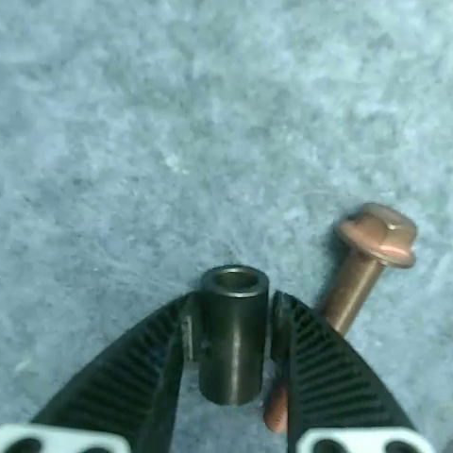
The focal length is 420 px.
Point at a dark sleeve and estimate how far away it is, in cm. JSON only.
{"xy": [231, 339], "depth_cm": 10.7}
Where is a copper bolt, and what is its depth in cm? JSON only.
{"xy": [361, 269], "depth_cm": 10.6}
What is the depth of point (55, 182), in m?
0.111
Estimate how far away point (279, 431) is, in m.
0.136
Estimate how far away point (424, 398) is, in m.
0.131
